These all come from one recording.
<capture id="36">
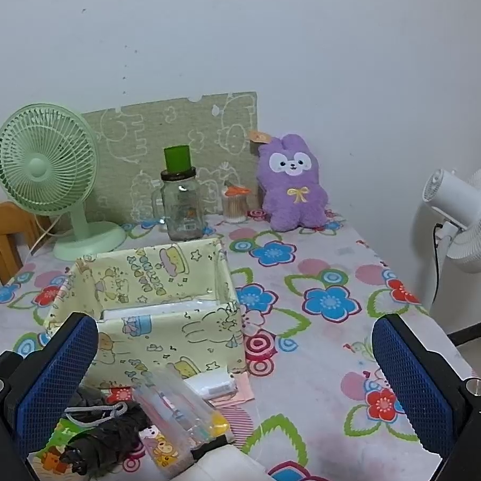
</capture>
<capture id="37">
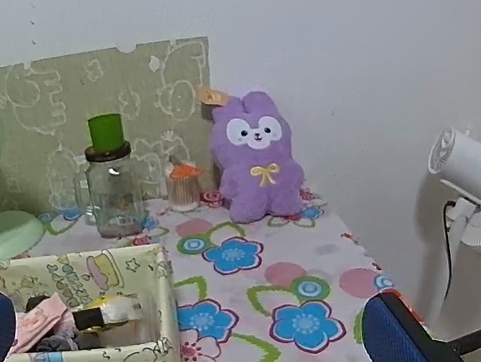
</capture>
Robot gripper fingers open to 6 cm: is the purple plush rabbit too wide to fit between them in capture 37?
Yes.
